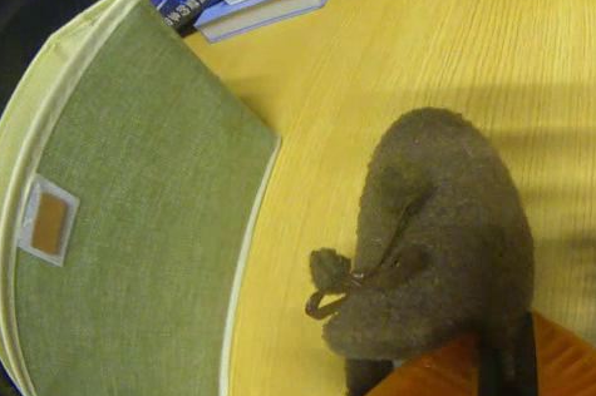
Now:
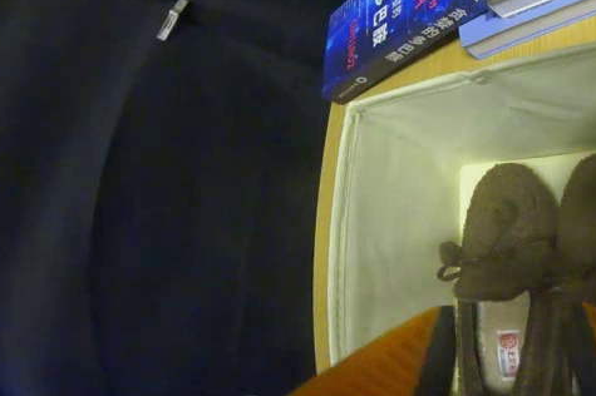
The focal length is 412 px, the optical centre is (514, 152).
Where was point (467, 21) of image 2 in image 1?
[209, 6]
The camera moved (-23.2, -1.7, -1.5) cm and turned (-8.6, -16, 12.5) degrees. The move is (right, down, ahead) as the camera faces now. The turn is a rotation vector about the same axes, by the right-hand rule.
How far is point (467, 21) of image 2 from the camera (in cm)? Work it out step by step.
Match in image 1: (209, 6)
Lens distortion: too large to triangulate
Depth by eye ≈ 41.3 cm
